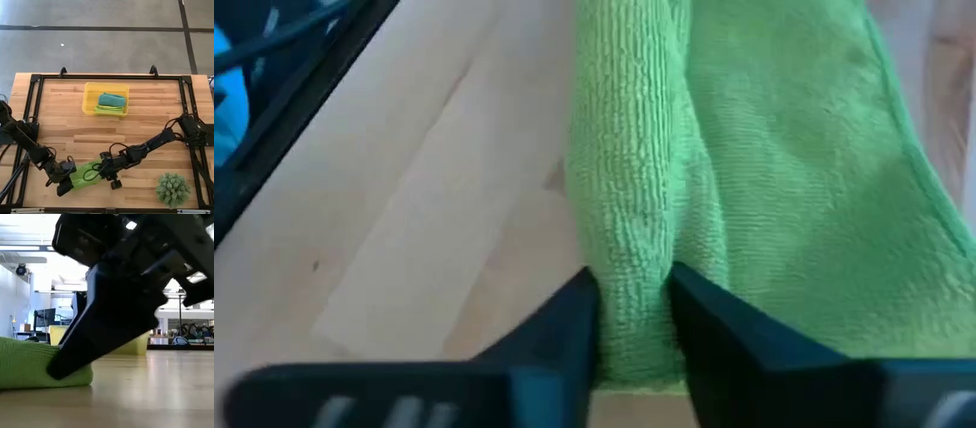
How far is the towel at pixel column 629, row 257 from my fingertips in centimeters? Reply in plain English. Distance from the fingertips to the towel at pixel column 629, row 257: 1.4 centimetres.
